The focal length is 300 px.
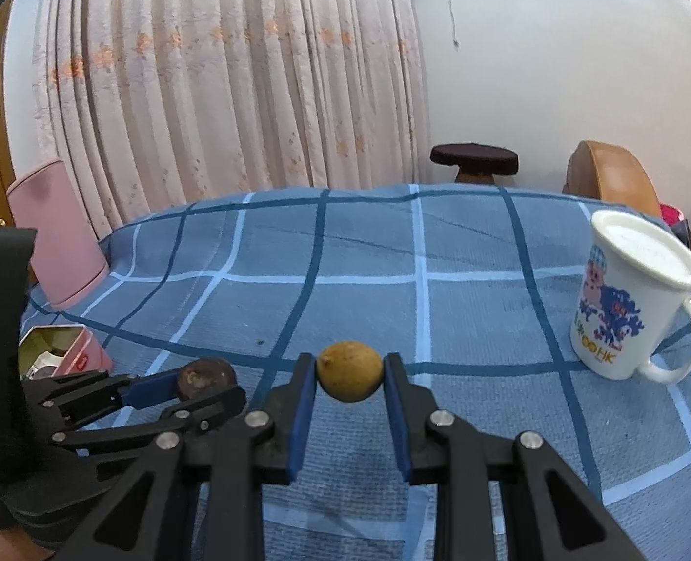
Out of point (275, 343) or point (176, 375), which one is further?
point (275, 343)

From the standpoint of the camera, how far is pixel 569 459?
10.8 cm

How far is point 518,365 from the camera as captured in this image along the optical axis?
172 millimetres

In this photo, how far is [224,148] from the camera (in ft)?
3.587

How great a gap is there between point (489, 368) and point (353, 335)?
10.1 cm

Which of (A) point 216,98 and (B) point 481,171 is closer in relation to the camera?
(A) point 216,98

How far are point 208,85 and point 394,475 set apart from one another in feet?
4.397

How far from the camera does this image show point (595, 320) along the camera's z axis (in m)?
0.144

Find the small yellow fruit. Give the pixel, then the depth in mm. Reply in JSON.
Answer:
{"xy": [350, 370], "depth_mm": 105}

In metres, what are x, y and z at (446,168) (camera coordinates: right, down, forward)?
(0.823, -0.919, 2.222)

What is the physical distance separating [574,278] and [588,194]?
1.079 meters

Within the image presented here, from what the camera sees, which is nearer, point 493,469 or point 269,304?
point 493,469

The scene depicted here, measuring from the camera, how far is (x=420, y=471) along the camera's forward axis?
63 mm

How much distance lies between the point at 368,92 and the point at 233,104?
100.6 cm

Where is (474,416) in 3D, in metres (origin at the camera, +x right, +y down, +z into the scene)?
(0.074, 0.078, 0.147)

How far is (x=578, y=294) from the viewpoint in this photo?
21.1 cm

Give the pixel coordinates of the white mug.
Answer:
(634, 302)

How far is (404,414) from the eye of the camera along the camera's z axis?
0.266ft

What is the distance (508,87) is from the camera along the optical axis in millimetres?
1639
